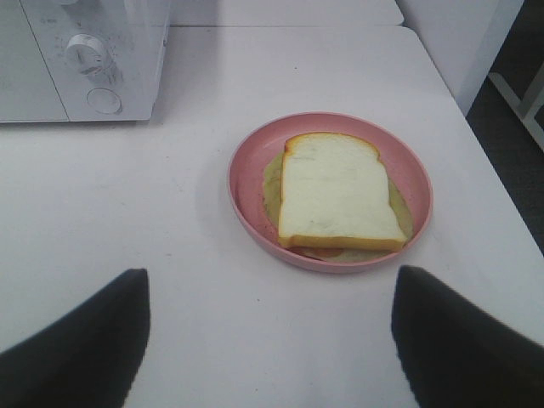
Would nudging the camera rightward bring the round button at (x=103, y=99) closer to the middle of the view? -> no
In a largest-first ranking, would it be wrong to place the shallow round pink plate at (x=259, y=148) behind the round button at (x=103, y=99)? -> yes
